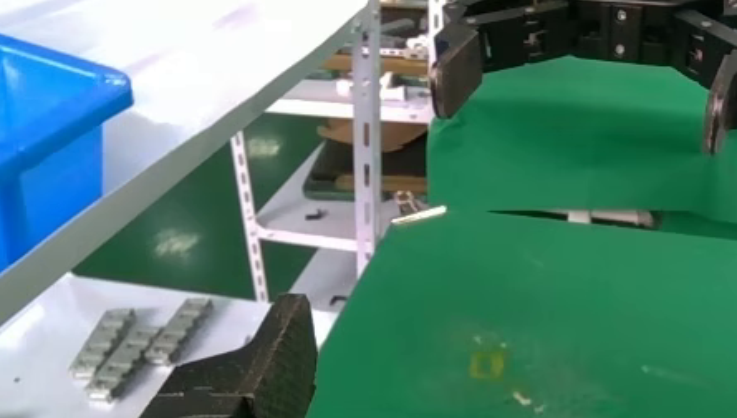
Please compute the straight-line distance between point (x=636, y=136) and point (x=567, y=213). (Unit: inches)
8.0 inches.
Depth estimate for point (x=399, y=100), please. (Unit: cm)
160.2 centimetres.
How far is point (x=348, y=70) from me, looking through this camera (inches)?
68.6 inches.
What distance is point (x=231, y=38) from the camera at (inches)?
24.8 inches.
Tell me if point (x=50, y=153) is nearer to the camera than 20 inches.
Yes.
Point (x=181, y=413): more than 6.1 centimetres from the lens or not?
Yes.
